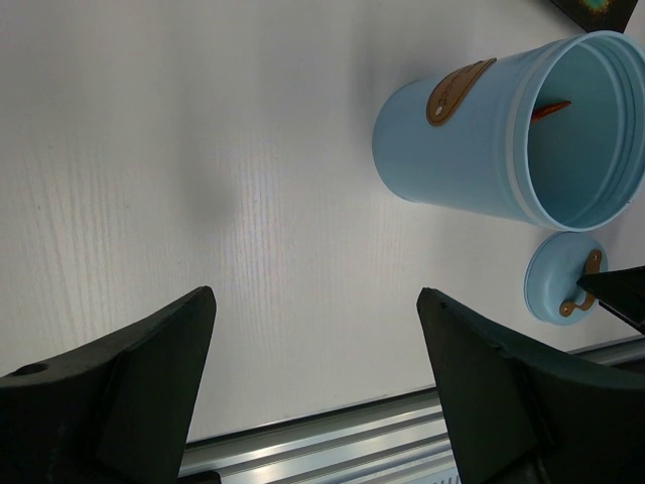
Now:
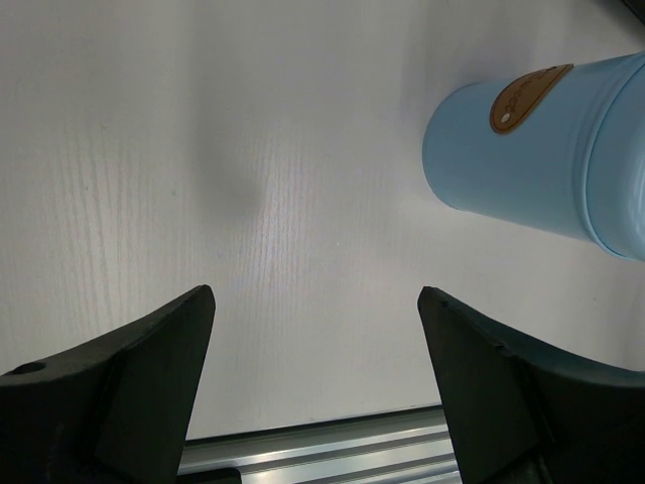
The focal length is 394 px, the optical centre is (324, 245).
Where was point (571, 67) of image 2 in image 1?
[494, 60]
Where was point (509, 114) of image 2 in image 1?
[442, 107]
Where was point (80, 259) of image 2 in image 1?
[38, 278]
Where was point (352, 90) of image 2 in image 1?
[296, 94]
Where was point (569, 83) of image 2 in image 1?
[491, 74]
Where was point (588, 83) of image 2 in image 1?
[505, 74]
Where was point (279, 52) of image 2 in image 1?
[221, 62]
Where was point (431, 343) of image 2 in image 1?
on the gripper
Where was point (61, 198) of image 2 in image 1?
[14, 219]
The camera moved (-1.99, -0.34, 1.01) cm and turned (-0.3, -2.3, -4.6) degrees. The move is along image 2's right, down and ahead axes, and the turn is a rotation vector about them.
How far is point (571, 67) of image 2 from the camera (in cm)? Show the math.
In image 1: (494, 60)
Lens distortion: small
Without the rotation = (494, 60) rotated by (0.3, 2.3, 4.6) degrees = (528, 69)
Parallax in x = 528 - 571 = -43 px
Pixels from centre = 528 - 324 = 204 px
Depth = (focal length · move right - pixels from centre · move ahead) / parallax = (394 · (-1.99) - 204 · 1.01) / (-43) = (-784.06 - 206.04) / (-43) = -990.1 / (-43) = 23.0 cm
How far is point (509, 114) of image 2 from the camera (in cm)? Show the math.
In image 1: (442, 107)
Lens distortion: small
Without the rotation = (442, 107) rotated by (0.3, 2.3, 4.6) degrees = (471, 114)
Parallax in x = 471 - 509 = -38 px
Pixels from centre = 471 - 324 = 147 px
Depth = (focal length · move right - pixels from centre · move ahead) / parallax = (394 · (-1.99) - 147 · 1.01) / (-38) = (-784.06 - 148.47) / (-38) = -932.53 / (-38) = 24.5 cm
